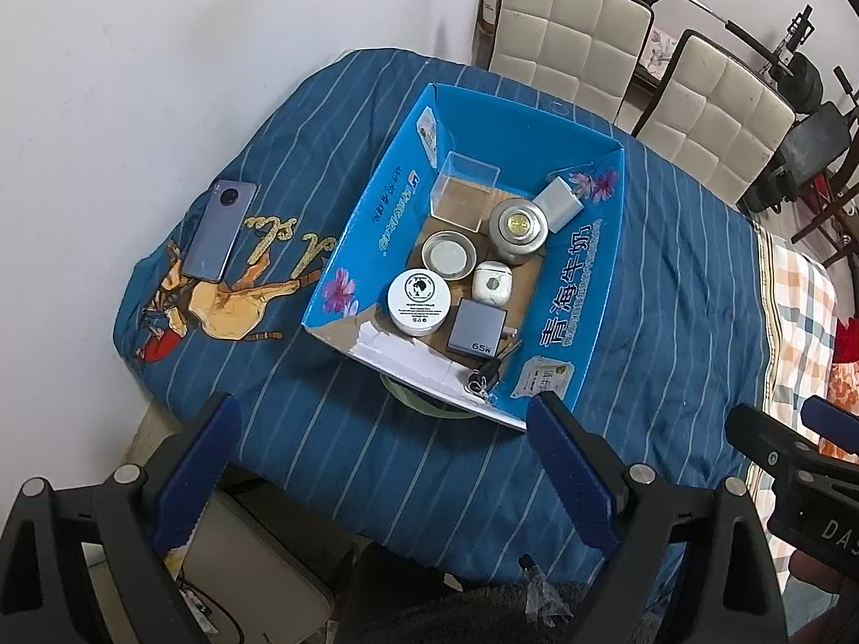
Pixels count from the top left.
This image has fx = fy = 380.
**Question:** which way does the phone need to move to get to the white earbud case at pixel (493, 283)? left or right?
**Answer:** Right

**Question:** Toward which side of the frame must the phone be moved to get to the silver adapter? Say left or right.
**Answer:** Right

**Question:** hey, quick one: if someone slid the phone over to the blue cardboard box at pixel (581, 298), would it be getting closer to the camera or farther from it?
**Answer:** Closer

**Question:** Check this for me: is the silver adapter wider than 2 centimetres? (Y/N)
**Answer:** Y

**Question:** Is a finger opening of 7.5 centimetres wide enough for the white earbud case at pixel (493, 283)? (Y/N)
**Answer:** Y

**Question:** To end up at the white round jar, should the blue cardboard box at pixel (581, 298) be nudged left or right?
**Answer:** Left

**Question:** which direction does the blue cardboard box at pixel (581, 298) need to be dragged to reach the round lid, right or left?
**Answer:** Left

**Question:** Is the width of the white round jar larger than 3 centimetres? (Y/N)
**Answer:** Y

